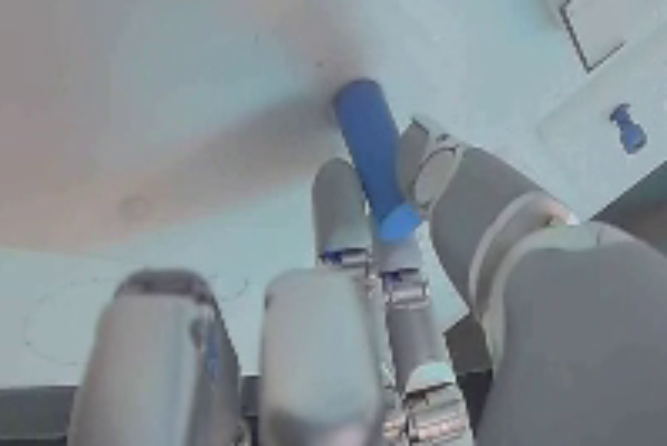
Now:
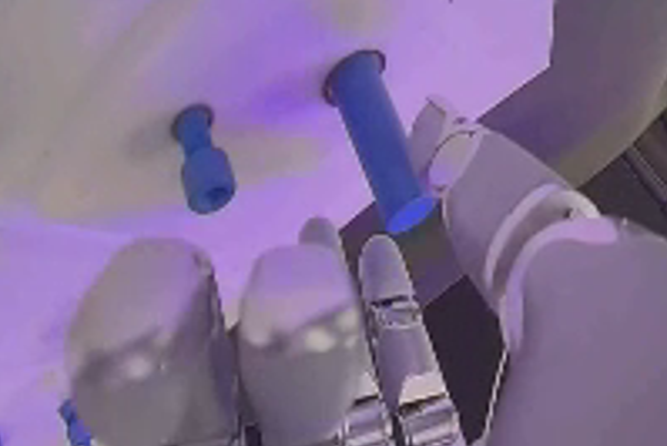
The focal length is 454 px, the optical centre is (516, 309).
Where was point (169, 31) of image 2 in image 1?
[623, 66]
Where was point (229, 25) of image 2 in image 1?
[642, 66]
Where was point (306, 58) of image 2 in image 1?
[660, 85]
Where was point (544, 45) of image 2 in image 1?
out of view
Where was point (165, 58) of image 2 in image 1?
[615, 78]
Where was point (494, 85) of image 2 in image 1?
out of view
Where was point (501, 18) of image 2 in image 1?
out of view
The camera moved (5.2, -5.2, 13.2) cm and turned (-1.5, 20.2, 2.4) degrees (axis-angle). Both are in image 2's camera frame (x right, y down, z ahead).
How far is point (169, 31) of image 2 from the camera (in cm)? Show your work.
Same point in image 1: (623, 66)
Lens distortion: too large to triangulate
Depth by eye ≈ 7.6 cm
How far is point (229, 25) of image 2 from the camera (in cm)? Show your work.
Same point in image 1: (642, 66)
Lens distortion: too large to triangulate
Depth by eye ≈ 8.8 cm
